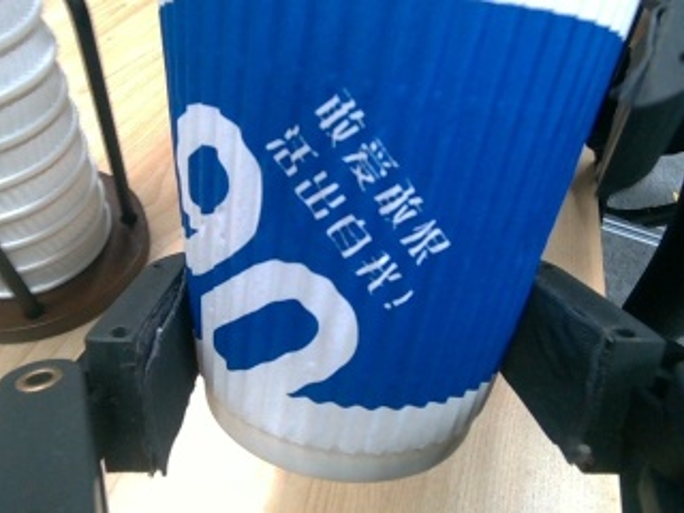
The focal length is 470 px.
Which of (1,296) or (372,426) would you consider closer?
(372,426)

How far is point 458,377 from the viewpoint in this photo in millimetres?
72

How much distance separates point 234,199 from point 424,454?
5.3 centimetres

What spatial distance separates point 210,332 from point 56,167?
0.454 ft

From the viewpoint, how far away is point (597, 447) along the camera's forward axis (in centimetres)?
7.4

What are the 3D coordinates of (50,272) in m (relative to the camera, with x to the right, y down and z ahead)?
(-0.126, 0.007, 0.188)

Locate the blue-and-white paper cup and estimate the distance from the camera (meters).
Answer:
[379, 214], 0.057 meters

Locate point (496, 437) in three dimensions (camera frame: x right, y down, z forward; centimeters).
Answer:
(6.4, 7.5, 20.0)

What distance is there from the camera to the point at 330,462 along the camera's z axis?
0.244 ft

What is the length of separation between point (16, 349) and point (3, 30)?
0.424 ft

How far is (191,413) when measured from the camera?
18.4cm

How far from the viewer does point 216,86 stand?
5.3cm

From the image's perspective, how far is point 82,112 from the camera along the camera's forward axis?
11.64 inches

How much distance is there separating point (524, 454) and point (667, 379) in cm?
14.4

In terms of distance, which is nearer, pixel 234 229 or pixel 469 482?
pixel 234 229

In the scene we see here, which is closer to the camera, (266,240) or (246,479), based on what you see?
(266,240)

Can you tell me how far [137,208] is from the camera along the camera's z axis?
9.19 inches

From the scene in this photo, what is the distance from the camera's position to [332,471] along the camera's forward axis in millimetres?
75
